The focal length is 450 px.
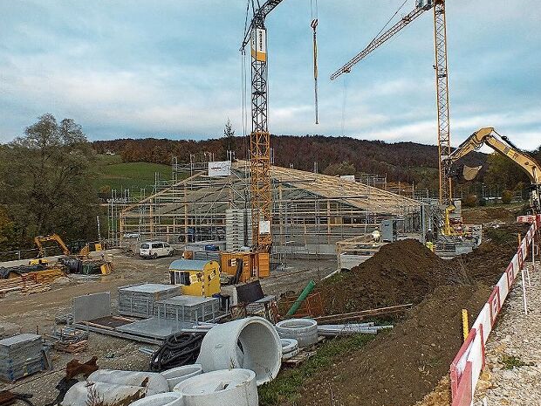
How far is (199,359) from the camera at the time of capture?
8.01m

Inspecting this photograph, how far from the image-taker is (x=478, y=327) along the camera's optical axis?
16.0ft

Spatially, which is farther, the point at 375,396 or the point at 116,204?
the point at 116,204

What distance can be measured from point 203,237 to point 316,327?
23264 mm

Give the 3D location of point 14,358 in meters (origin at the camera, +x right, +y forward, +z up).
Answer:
(-5.39, 9.61, -3.27)

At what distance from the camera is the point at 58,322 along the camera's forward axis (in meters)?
14.2

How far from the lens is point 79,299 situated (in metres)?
13.5

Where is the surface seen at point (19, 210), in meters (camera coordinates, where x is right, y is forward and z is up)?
(-17.36, 31.46, -0.54)

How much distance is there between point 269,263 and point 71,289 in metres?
9.43

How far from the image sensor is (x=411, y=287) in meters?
13.5

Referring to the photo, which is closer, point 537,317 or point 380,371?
point 380,371

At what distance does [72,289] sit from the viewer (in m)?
20.6

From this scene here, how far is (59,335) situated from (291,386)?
759cm

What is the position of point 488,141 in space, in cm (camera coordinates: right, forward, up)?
(1079, 2208, 303)

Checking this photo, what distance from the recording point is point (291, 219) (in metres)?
28.3

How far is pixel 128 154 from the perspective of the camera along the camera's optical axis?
240ft

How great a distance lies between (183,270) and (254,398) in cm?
1024

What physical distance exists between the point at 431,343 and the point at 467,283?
604cm

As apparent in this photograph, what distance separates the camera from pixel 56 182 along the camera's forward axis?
33.1 meters

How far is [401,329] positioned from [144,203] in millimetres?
28626

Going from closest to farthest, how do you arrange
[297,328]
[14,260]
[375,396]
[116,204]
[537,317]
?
[375,396] → [537,317] → [297,328] → [14,260] → [116,204]

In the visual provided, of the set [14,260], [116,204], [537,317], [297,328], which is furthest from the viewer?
[116,204]

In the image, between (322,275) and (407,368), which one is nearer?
(407,368)
